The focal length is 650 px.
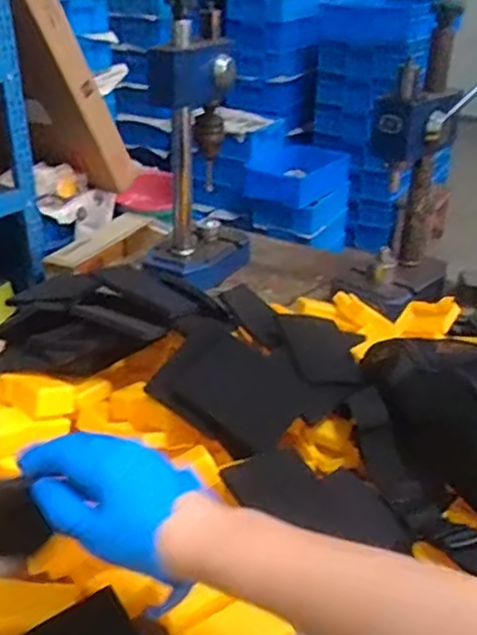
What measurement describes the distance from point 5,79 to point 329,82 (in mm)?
1246

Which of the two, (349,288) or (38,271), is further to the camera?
(38,271)

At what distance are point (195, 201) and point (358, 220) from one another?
0.62m

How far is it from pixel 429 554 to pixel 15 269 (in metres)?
1.51

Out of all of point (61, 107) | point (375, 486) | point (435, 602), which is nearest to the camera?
point (435, 602)

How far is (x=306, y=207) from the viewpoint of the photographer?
6.978 ft

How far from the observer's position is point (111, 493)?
37.8cm

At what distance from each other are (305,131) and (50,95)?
3.667 ft

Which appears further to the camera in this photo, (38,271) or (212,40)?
(38,271)

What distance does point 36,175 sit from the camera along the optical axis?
1.60 m

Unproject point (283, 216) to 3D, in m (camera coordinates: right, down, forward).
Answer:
(0.148, -0.335, 2.178)

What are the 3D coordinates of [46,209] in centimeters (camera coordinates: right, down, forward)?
(-49.1, -27.6, 166.4)

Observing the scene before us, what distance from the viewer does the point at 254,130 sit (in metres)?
2.14

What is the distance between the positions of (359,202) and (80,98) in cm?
118.7

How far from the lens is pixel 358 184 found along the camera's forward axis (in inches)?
93.33

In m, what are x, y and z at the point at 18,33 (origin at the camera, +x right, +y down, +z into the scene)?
(-0.485, -0.626, 1.430)

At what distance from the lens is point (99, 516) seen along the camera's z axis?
0.38 m

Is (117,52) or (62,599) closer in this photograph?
(62,599)

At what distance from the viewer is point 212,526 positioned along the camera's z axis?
0.37 meters

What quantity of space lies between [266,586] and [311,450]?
32.1 centimetres

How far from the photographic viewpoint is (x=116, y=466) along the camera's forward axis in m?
0.40

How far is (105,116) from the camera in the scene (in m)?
1.63

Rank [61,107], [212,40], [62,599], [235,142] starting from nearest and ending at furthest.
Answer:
[62,599] < [212,40] < [61,107] < [235,142]
